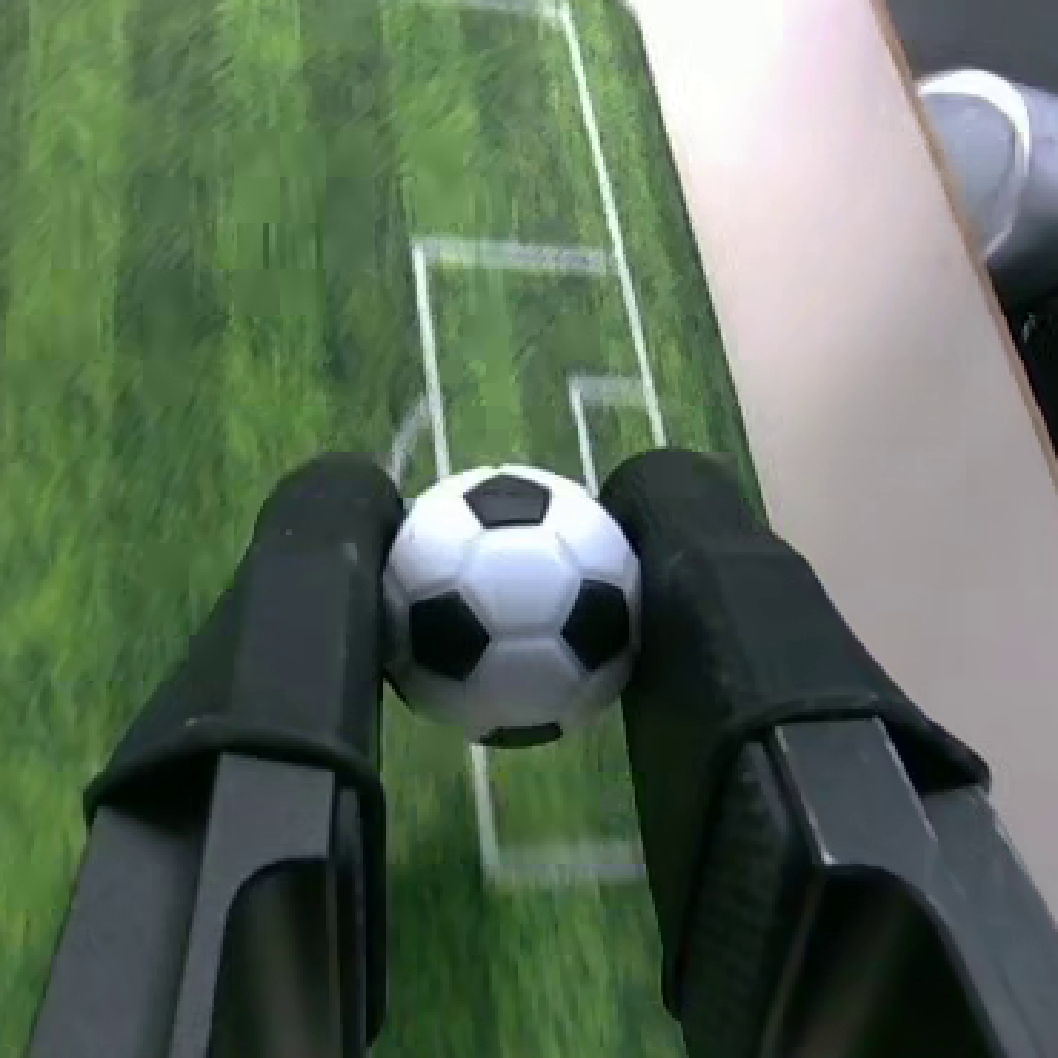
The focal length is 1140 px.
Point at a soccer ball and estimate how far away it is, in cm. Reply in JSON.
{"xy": [510, 567], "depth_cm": 8.3}
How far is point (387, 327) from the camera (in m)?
0.15
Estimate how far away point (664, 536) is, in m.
0.08
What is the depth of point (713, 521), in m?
0.08
